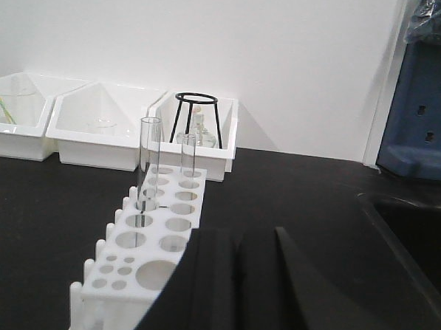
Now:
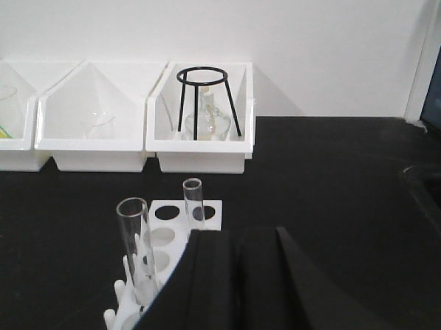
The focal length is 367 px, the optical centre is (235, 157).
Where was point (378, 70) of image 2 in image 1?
[342, 118]
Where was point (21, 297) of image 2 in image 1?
[21, 238]
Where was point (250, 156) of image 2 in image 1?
[229, 170]
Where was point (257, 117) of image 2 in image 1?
[237, 147]
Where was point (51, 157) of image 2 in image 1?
[55, 152]
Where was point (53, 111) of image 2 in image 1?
[65, 110]
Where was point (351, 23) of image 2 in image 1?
[321, 77]
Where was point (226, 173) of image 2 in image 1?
[208, 179]
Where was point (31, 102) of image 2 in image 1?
[49, 98]
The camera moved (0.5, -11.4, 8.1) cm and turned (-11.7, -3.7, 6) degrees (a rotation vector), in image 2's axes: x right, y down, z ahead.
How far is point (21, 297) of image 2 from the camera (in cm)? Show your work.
Same point in image 1: (21, 238)
Lens distortion: small
With the camera's turn undone = (21, 238) rotated by (11.7, 3.7, -6) degrees = (62, 180)
Parallax in y = 180 - 297 = -117 px
Pixels from centre = 180 - 157 = 23 px
Depth = (focal length · move down - pixels from centre · move ahead) / parallax = (367 · (-11.4) - 23 · 8.1) / (-117) = (-4183.8 - 186.3) / (-117) = -4370.1 / (-117) = 37.4 cm
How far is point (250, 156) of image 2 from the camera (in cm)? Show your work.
Same point in image 1: (229, 170)
Lens distortion: small
With the camera's turn undone = (229, 170) rotated by (11.7, 3.7, -6) degrees = (250, 94)
Parallax in y = 94 - 156 = -62 px
Pixels from centre = 94 - 157 = -63 px
Depth = (focal length · move down - pixels from centre · move ahead) / parallax = (367 · (-11.4) - (-63) · 8.1) / (-62) = (-4183.8 - (-510.3)) / (-62) = -3673.5 / (-62) = 59.2 cm
